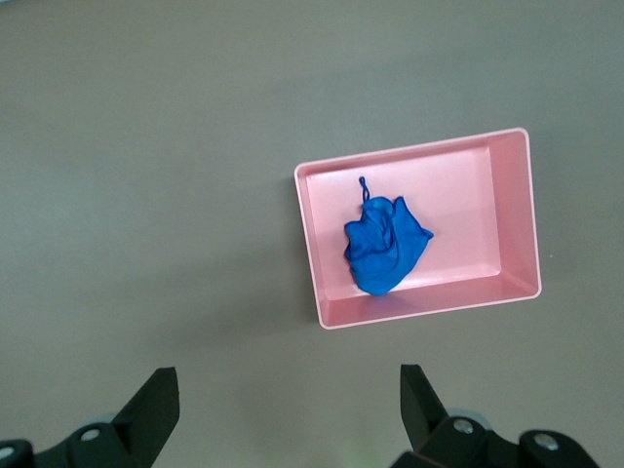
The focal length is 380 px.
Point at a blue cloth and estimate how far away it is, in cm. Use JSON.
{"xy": [388, 241], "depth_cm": 59.5}
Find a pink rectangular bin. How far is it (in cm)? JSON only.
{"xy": [466, 189], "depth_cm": 61.2}
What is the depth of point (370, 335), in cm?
65.5
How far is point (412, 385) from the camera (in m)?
0.130
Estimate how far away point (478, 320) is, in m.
0.646
